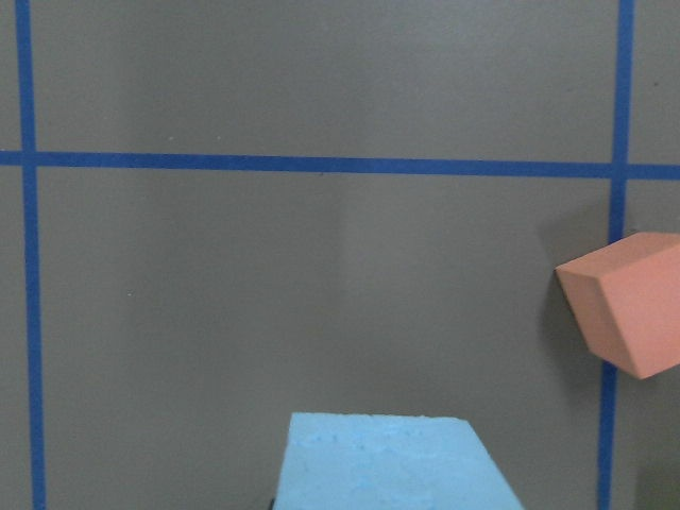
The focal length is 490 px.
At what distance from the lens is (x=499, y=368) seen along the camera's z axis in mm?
331

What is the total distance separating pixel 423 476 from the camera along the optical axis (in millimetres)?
127

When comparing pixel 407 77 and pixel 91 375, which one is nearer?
pixel 407 77

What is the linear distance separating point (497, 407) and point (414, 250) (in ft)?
0.398

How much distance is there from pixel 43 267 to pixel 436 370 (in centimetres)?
27.9

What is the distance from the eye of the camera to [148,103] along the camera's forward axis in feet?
1.072

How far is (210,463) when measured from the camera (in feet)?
1.128

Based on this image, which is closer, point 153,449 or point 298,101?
point 298,101

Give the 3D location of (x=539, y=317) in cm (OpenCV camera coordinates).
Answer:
(13.3, 4.3, 32.7)

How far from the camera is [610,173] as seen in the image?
319mm

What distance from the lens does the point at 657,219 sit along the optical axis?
1.048 feet

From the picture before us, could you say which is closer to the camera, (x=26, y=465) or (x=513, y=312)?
(x=513, y=312)

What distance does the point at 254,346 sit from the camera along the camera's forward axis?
33.6 cm

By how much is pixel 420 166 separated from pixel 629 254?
5.29 inches

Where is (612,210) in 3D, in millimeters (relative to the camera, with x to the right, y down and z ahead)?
(178, -28, 320)

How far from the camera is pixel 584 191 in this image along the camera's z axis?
320mm

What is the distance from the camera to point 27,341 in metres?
0.343

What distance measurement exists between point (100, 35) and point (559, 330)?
0.364 meters

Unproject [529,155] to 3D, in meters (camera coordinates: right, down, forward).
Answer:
(0.124, -0.064, 0.320)

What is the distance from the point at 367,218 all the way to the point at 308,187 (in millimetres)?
44

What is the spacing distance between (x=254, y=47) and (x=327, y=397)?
0.788 ft
